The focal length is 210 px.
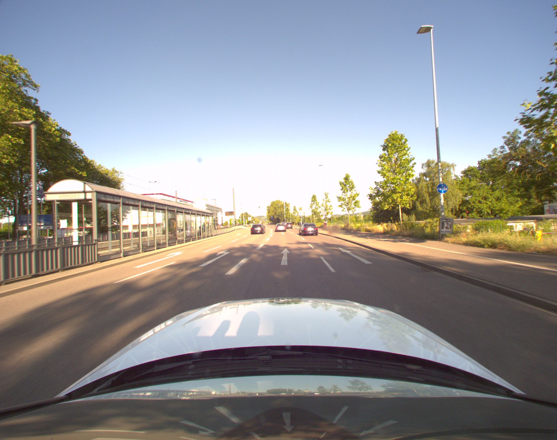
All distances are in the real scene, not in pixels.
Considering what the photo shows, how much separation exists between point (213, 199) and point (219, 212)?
3.15 metres

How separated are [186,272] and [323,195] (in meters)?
35.8

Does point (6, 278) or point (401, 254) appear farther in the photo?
point (401, 254)

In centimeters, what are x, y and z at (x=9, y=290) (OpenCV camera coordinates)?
(-647, 168, 495)

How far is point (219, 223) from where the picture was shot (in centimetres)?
2907

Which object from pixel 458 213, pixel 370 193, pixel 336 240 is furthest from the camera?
pixel 458 213

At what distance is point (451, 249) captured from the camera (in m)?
8.52

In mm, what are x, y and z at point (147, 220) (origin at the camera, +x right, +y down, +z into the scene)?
(-7573, 83, 11705)

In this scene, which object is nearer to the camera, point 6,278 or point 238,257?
point 6,278

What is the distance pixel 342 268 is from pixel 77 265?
9.21 meters

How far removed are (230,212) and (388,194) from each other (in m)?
29.8

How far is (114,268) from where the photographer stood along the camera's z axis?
25.2 feet

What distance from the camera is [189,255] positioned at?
10432 mm

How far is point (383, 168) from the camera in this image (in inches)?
700

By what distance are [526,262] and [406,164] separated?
12.9 metres

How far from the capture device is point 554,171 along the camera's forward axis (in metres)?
6.70

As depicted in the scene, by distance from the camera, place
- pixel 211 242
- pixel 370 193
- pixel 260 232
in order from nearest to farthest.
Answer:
pixel 211 242, pixel 370 193, pixel 260 232

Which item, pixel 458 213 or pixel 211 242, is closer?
pixel 211 242

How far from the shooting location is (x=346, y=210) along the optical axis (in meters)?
30.8

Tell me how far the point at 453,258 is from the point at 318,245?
7358mm

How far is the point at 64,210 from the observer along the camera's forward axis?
35.2 metres

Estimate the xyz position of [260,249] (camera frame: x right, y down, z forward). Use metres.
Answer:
(-1.22, 1.75, 11.91)

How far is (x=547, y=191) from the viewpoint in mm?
27495
